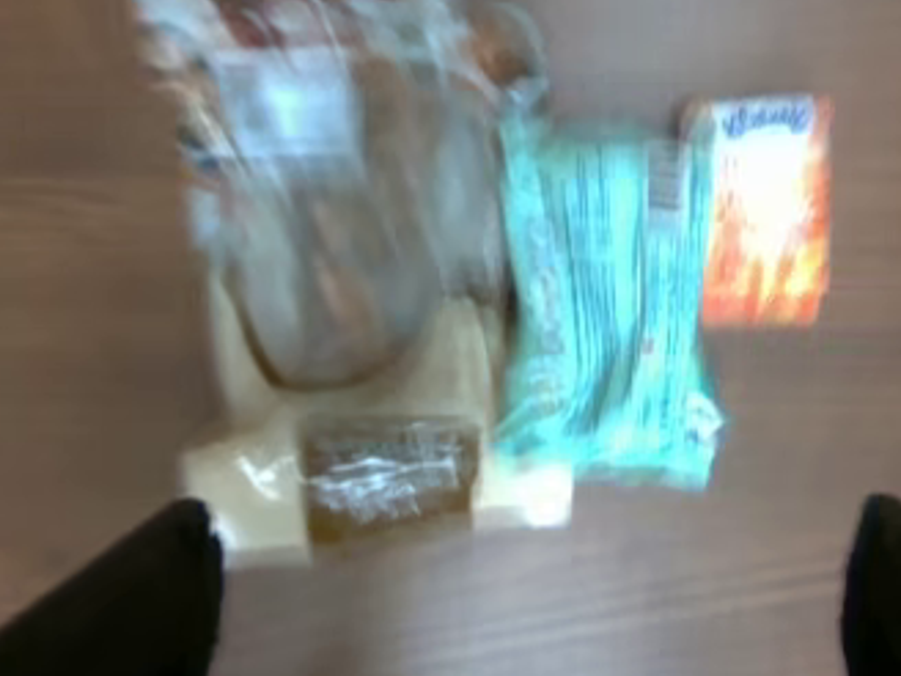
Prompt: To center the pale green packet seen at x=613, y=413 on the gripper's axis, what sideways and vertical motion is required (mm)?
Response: The gripper should go 44 mm to the right and 120 mm down.

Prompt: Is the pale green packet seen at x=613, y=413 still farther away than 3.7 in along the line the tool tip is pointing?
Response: yes

